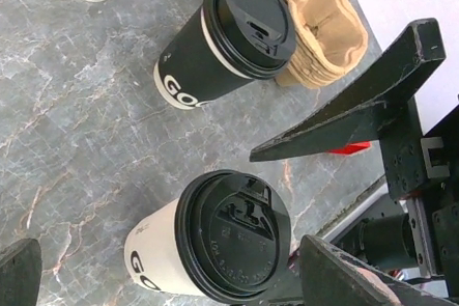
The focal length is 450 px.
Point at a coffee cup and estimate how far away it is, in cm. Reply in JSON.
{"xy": [207, 247], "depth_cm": 27.6}
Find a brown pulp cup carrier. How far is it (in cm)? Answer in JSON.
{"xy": [333, 35], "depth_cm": 52.0}
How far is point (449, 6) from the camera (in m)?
0.65
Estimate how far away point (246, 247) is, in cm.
29.0
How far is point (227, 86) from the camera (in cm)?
38.5
